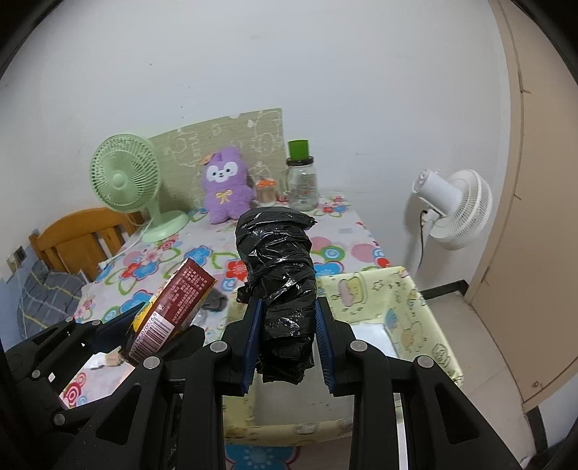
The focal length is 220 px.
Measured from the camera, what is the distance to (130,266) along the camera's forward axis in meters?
0.471

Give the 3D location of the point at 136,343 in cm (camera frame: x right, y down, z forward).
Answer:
(-8.1, 5.2, 9.2)

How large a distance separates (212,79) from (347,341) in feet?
2.355

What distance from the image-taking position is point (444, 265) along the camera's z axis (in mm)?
971

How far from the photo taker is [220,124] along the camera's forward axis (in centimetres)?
57.9

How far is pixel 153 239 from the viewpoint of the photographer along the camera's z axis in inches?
22.26

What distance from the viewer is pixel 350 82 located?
523 millimetres

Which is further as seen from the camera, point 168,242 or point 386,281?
point 168,242

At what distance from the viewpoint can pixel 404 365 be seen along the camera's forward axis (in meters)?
0.068

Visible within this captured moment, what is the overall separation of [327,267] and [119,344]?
13.67 inches

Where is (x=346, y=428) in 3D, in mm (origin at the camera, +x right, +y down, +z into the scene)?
(39, 120, 108)

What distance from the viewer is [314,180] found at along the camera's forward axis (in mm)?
569

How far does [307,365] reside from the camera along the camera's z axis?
109mm

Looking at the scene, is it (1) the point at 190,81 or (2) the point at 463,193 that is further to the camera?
(2) the point at 463,193

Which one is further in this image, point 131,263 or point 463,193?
point 463,193

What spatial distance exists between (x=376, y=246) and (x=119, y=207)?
25.45 inches

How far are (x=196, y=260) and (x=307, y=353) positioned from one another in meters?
0.414

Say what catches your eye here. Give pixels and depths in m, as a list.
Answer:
- yellow fabric bin [412,311]: 0.199 m
- black plastic roll [278,286]: 0.121 m
